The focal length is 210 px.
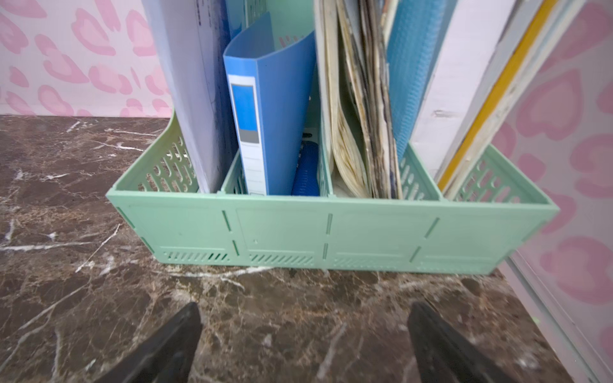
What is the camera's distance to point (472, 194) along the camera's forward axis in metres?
0.224

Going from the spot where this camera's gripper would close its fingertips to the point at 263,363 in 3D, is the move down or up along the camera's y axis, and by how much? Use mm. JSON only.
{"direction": "down", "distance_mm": 69}

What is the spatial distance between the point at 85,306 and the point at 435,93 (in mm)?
345

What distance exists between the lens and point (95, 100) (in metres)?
0.422

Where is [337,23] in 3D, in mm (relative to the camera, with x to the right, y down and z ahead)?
(20, -95, 129)

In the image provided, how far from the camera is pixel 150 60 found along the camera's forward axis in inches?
15.08

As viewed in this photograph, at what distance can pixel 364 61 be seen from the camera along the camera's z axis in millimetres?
121

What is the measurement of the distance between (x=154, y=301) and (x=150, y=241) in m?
0.049

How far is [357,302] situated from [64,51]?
1.940 feet

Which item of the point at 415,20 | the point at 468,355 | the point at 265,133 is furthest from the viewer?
the point at 265,133

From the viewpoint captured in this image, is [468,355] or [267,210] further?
[267,210]

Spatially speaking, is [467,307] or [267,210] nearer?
[267,210]

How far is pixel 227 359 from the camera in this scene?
16.2 cm

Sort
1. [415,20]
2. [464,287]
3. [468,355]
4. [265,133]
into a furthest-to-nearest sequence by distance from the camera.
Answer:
1. [464,287]
2. [265,133]
3. [415,20]
4. [468,355]

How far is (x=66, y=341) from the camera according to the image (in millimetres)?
167

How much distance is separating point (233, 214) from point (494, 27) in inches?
8.92

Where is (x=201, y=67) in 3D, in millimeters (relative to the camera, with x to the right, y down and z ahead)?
(-60, -68, 125)

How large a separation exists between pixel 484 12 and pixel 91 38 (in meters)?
0.544

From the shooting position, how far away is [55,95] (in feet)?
1.361

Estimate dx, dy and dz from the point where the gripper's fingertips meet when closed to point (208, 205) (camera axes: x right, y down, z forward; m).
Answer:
(-0.070, -0.042, 0.060)

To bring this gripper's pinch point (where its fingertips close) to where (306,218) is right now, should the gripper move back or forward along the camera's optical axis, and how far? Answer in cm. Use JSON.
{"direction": "forward", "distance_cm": 6.7}

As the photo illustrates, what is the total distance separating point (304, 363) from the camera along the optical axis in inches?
6.37

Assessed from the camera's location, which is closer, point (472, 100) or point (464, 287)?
point (472, 100)

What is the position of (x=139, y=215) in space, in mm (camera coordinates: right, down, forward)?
(-127, 17, 166)

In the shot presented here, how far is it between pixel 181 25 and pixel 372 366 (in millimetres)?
233

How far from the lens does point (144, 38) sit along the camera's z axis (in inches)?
14.28

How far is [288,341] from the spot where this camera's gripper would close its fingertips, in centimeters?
9.8
